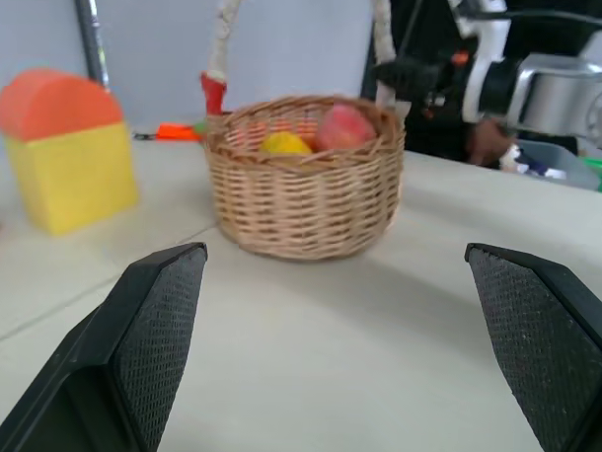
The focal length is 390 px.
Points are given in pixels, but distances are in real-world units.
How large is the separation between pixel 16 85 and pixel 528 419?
468mm

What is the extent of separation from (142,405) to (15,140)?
0.410 metres

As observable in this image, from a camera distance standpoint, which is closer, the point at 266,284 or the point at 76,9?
the point at 266,284

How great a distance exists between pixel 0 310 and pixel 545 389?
1.125 feet

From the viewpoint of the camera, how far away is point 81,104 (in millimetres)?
382

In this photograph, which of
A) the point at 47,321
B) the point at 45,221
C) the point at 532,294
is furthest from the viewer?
the point at 45,221

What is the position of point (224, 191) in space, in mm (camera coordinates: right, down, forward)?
(-68, -30, 346)

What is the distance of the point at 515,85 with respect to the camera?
1.019ft

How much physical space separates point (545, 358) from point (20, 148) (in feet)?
1.467

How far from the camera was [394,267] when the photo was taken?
1.145 feet

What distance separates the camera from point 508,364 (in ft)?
0.272

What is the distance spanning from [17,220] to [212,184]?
228mm

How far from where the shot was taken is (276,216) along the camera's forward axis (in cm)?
32.7

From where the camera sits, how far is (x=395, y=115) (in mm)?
375

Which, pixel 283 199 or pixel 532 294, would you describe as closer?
pixel 532 294

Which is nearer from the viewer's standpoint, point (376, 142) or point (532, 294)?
point (532, 294)

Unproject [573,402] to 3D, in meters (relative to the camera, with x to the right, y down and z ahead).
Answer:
(0.044, 0.028, 0.062)

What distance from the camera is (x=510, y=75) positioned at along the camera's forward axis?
0.313m

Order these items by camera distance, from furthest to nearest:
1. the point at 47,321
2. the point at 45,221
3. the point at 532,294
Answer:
1. the point at 45,221
2. the point at 47,321
3. the point at 532,294

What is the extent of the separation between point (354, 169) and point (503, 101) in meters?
0.136

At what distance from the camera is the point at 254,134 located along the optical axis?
0.439 meters

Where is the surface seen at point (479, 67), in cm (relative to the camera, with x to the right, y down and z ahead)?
(14.8, -13.2, 32.3)

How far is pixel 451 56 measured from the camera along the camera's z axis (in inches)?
13.40
